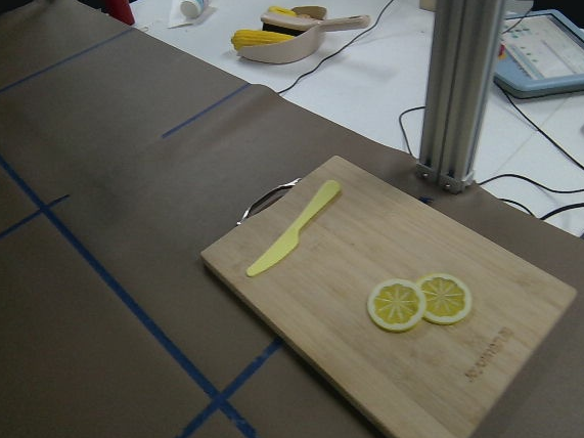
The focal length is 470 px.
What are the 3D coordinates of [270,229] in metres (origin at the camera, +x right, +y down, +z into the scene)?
(-0.026, 0.013, 0.574)

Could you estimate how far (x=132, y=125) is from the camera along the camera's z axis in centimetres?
78.7

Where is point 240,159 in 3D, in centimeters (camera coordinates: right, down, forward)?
(-7.6, -8.9, 69.6)

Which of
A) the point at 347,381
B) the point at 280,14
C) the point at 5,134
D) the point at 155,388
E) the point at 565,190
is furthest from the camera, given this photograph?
the point at 280,14

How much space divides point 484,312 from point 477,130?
20.5cm

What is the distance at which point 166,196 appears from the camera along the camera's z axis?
65.7 centimetres

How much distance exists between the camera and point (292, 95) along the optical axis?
99.0 cm

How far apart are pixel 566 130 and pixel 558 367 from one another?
20.84 inches

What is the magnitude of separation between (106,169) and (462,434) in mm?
585

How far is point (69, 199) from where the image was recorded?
676mm

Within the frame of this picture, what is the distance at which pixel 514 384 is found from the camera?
1.424 feet

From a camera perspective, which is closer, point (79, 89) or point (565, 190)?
point (565, 190)

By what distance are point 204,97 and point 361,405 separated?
58.9cm

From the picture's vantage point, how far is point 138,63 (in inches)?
36.69

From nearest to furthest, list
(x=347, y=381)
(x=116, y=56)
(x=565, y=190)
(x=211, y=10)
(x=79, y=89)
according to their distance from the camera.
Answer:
(x=347, y=381) → (x=565, y=190) → (x=79, y=89) → (x=116, y=56) → (x=211, y=10)

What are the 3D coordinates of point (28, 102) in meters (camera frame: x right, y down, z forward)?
(-0.494, -0.218, 0.875)

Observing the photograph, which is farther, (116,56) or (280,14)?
(280,14)

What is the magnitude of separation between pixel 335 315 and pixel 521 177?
44.9 cm

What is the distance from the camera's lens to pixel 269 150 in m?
0.702

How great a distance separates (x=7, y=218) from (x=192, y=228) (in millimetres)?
278

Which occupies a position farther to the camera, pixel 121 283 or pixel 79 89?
pixel 79 89

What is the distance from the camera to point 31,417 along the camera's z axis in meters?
0.461

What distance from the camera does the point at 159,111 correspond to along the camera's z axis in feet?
2.651
